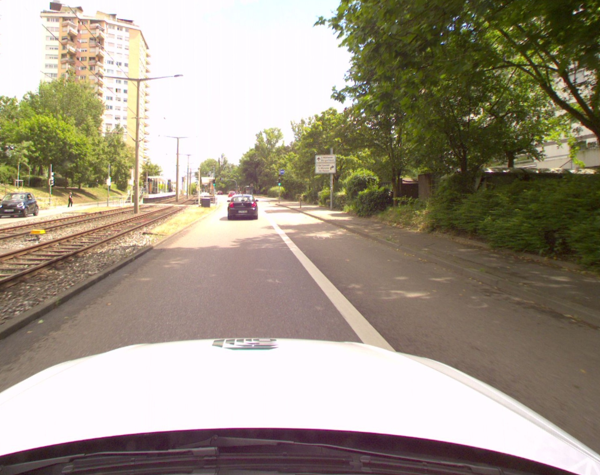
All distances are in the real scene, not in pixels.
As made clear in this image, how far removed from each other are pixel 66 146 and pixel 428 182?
40935mm

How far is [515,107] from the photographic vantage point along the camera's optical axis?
17528 millimetres

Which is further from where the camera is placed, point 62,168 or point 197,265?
point 62,168

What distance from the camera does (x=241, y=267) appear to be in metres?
7.96

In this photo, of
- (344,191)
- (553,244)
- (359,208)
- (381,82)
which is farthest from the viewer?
(344,191)

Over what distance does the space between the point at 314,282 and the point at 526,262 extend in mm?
4242

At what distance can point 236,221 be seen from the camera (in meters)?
20.6

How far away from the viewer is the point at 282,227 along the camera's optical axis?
17024 mm

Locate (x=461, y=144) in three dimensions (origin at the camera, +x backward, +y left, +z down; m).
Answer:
(-12.97, -4.92, -2.93)

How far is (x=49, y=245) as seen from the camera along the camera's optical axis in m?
10.8

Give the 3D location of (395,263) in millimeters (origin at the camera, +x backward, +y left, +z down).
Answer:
(-8809, -1930, 502)

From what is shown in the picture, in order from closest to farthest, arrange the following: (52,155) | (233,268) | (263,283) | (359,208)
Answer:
(263,283) → (233,268) → (359,208) → (52,155)

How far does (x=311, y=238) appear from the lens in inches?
513

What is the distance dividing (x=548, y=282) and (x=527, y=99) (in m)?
13.3

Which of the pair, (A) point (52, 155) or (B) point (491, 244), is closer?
(B) point (491, 244)

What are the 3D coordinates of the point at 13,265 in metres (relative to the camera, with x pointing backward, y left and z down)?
(-7.95, 6.34, 0.66)

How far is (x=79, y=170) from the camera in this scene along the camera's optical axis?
44.9m

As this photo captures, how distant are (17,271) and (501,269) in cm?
935

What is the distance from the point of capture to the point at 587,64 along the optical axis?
4407 millimetres

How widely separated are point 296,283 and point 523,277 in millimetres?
3561

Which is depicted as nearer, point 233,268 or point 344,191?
point 233,268

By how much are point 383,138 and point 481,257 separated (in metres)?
10.8

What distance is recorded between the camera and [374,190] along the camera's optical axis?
2047 centimetres
